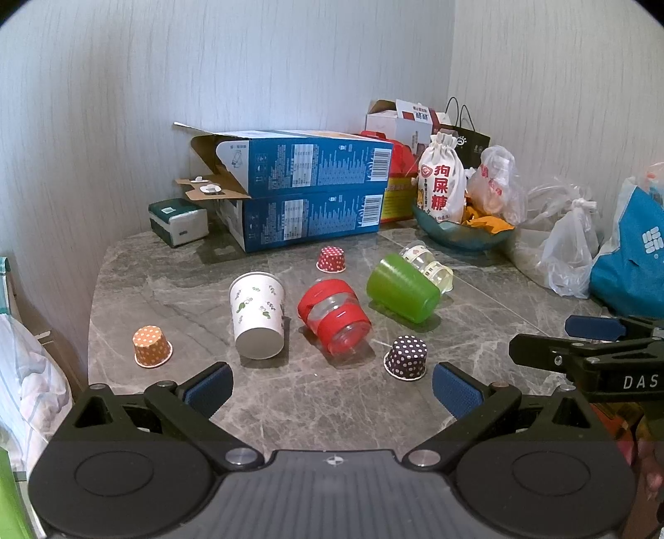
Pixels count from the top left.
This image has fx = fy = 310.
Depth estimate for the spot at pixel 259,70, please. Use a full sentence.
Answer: Looking through the camera, the spot at pixel 259,70 is about 59.2 centimeters away.
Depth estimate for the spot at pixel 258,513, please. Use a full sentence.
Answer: Looking through the camera, the spot at pixel 258,513 is about 4.2 centimeters away.
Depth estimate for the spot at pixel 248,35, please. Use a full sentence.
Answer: Looking through the camera, the spot at pixel 248,35 is about 52.1 centimeters away.
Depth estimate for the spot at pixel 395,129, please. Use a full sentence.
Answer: Looking through the camera, the spot at pixel 395,129 is about 76.2 centimeters away.
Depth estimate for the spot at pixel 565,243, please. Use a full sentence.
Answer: Looking through the camera, the spot at pixel 565,243 is about 52.7 centimeters away.
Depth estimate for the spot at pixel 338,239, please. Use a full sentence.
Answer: Looking through the camera, the spot at pixel 338,239 is about 63.8 centimeters away.
